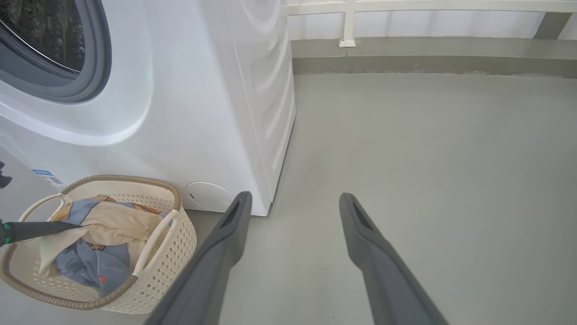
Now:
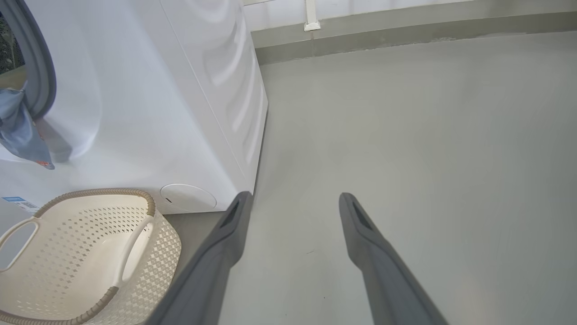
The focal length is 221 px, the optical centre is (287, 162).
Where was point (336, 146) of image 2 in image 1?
[360, 165]
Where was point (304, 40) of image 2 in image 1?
[338, 56]
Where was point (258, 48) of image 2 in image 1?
[293, 58]
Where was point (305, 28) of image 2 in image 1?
[340, 44]
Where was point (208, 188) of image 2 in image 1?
[233, 191]
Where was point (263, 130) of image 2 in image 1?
[288, 139]
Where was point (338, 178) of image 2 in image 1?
[360, 198]
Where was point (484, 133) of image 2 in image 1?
[514, 173]
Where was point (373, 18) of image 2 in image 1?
[408, 42]
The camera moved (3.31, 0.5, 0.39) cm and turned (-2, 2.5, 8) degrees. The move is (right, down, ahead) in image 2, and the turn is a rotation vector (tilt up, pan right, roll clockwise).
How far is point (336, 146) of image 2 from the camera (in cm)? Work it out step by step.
Match in image 1: (360, 165)
Lens distortion: small
With the camera's turn undone = (360, 165) rotated by (2, -2.5, -8) degrees = (349, 148)
Disparity in x = 349 - 336 = 13 px
Pixels from centre = 349 - 287 = 62 px
Depth = (focal length × move right - pixels from centre × move ahead) / disparity = (221 × 3.31 - 62 × 0.39) / 13 = (731.51 - 24.18) / 13 = 707.33 / 13 = 54.4 cm
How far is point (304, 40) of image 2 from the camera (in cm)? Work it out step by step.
Match in image 1: (338, 56)
Lens distortion: small
With the camera's turn undone = (338, 56) rotated by (2, -2.5, -8) degrees = (313, 42)
Disparity in x = 313 - 304 = 9 px, too small to triangulate
Depth by eye ≈ 82.1 cm
